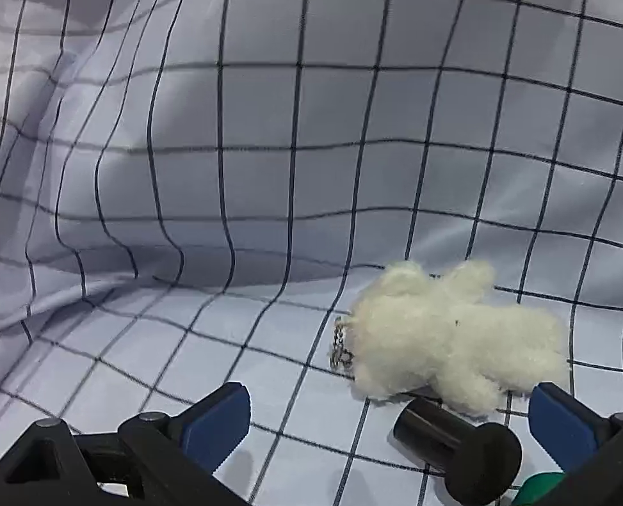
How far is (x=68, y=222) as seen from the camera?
0.239 m

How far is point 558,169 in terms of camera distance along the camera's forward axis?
0.215 m

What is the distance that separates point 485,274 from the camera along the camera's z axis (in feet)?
0.706

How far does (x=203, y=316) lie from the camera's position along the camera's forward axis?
10.04 inches

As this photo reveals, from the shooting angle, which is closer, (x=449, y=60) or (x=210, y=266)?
(x=449, y=60)

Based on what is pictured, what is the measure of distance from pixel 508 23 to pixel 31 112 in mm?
261

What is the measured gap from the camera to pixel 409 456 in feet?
0.628

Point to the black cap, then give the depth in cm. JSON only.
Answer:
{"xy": [462, 451], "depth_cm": 16.8}

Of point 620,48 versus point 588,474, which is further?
point 620,48

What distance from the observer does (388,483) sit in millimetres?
182

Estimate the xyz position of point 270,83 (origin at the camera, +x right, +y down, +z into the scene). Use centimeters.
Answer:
(-1.9, -7.3, 19.7)

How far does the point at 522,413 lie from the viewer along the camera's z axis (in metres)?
0.201

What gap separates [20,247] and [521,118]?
28.9cm

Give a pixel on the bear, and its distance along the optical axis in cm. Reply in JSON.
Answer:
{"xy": [452, 338], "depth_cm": 19.9}

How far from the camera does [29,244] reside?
25.4 cm

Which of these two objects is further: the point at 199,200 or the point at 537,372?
the point at 199,200

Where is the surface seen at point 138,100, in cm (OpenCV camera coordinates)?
(-8.4, -7.2, 21.1)

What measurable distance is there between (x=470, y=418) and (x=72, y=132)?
25.5 centimetres

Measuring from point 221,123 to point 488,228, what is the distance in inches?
5.71
